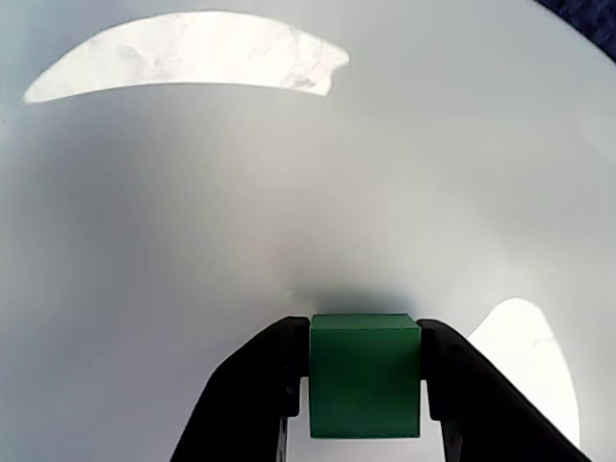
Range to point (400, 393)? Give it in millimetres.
110 millimetres
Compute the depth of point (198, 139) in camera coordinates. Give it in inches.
4.8 inches
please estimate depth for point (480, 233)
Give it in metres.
0.131 metres
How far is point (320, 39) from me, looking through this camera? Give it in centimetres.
12.3 centimetres
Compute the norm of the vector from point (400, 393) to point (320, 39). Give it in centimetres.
8.5 centimetres
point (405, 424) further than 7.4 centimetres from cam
yes
